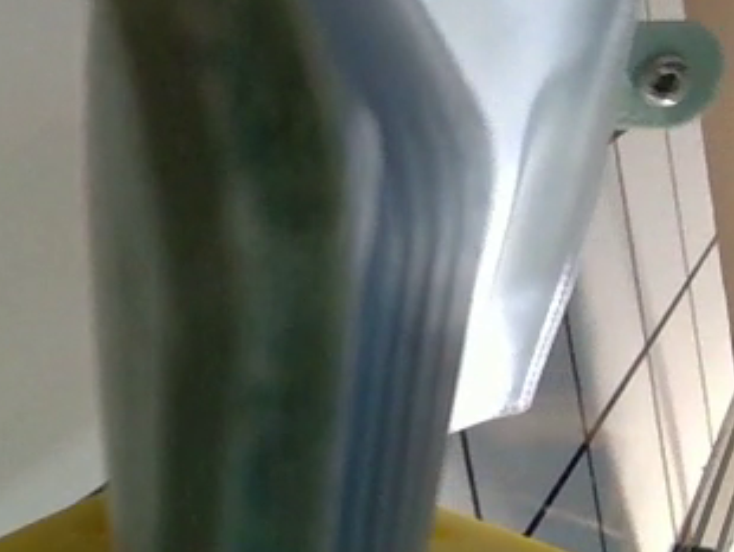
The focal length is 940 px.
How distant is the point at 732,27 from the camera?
2.064 ft

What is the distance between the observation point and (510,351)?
0.154 meters

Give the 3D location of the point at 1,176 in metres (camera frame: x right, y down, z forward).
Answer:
(-0.057, -0.015, 0.139)

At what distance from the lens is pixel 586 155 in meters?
0.140

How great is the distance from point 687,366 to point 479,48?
1.466 feet

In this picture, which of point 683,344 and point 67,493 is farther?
point 683,344

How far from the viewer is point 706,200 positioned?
60.9cm

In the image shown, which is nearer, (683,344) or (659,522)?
(659,522)

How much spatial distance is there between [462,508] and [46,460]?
15.8cm

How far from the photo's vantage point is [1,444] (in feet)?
0.455

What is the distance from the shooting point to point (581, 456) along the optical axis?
373mm

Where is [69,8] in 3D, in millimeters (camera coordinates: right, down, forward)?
(-51, -46, 152)

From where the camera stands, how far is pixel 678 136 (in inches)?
21.68

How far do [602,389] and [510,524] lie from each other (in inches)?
4.19

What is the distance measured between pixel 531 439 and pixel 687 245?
26.6cm

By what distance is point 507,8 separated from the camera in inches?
4.66

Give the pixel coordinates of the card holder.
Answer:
[252,328]

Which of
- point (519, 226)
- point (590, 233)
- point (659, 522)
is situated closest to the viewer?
point (519, 226)
